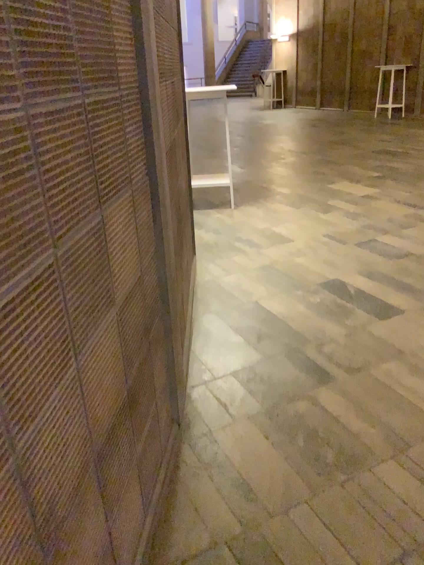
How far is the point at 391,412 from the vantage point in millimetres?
1964

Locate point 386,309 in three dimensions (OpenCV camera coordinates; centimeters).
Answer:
(104, 19, 278)

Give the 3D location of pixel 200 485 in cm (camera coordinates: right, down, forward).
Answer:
(-4, 75, 168)

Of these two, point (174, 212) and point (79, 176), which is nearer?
point (79, 176)

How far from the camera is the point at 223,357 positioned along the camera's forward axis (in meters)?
2.40

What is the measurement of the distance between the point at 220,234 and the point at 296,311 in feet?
5.07

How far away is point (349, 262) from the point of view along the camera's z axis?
3.44 m

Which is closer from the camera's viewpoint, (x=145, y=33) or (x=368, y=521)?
(x=145, y=33)

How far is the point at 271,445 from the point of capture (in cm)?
183

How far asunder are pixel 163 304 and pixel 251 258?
1.96 m

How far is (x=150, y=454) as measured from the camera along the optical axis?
5.19 ft

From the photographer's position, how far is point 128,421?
1.33 m

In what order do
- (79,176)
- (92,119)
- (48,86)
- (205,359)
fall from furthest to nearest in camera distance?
(205,359) > (92,119) > (79,176) > (48,86)

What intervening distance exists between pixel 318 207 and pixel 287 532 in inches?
143

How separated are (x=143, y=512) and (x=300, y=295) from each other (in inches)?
71.4

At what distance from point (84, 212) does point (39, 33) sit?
0.34 m

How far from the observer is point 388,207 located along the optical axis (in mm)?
4562

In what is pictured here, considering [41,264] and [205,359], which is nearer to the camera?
[41,264]

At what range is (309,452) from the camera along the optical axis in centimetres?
179

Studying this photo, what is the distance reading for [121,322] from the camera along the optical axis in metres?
1.26

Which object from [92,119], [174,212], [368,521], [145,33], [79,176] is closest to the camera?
[79,176]

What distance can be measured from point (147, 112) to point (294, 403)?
1.34 metres

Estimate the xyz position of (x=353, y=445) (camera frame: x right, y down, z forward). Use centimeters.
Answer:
(55, 66, 182)
